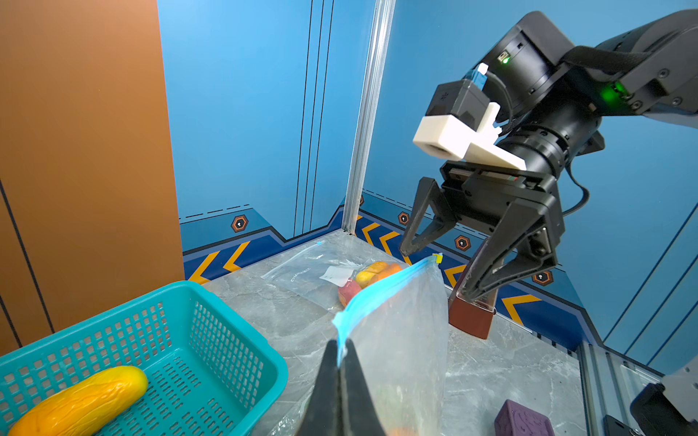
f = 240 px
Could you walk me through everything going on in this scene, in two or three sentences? A black robot arm with a two-fingered gripper reaches over a grey marbled surface toward a clear plastic bag with a bright blue strip along its top. A teal basket holding a yellow, elongated item sits on the left, while another clear bag, some red, yellow and orange fruit-like items and a purple block are also on the surface. Blue walls with yellow chevrons surround the area, and a brownish-orange panel stands on the left.
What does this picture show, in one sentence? It shows a black robotic gripper near a clear, blue-edged plastic bag on a grey surface, with a teal basket to the left and blue walls behind.
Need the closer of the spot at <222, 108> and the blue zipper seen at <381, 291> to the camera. The blue zipper seen at <381, 291>, by the look of it.
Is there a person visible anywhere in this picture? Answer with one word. No
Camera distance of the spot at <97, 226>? Its depth is about 413 mm.
